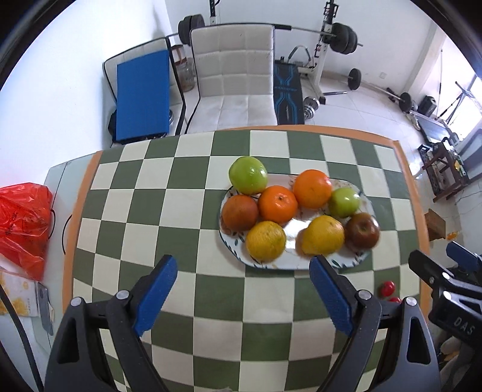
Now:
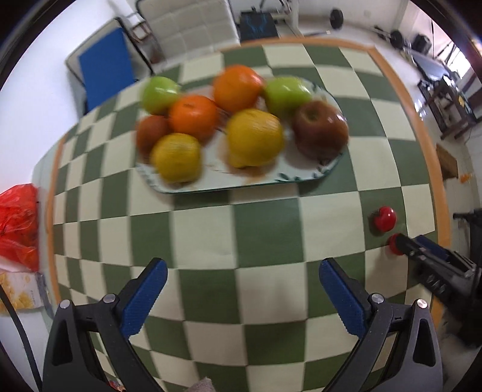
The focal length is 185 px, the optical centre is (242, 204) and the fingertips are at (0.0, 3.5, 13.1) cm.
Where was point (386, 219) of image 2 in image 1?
[388, 289]
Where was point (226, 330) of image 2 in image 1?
[275, 365]
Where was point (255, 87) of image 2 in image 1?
[328, 195]
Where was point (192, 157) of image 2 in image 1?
[282, 245]
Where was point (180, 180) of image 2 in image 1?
[267, 259]
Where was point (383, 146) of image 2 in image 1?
[394, 237]
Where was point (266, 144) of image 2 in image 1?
[335, 246]
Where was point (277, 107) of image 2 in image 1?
[340, 213]
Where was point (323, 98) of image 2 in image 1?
[365, 204]
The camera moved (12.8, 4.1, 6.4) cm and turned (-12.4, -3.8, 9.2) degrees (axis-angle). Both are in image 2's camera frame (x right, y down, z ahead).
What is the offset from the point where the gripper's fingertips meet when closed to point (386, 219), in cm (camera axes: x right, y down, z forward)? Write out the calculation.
Same point in image 1: (388, 289)
Lens distortion: too large to triangulate
Depth ≈ 16.9 cm
Right of the camera ≈ 17.0 cm
Down from the camera ≈ 1.8 cm
From the fingertips = (right, down, depth) − fingertips = (17.0, 1.8, 16.9) − (0.0, 3.5, 13.1) = (17.0, -1.7, 3.8) cm
Is that point where the fingertips would close? no
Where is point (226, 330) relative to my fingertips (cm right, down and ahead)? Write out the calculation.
Same point in image 1: (275, 365)
Lens distortion: too large to triangulate
Depth ≈ 19.5 cm
Right of the camera ≈ -2.0 cm
Down from the camera ≈ 16.0 cm
From the fingertips = (right, down, depth) − fingertips = (-2.0, 16.0, 19.5) − (0.0, 3.5, 13.1) = (-2.0, 12.5, 6.4) cm
Is that point where the fingertips would close? no
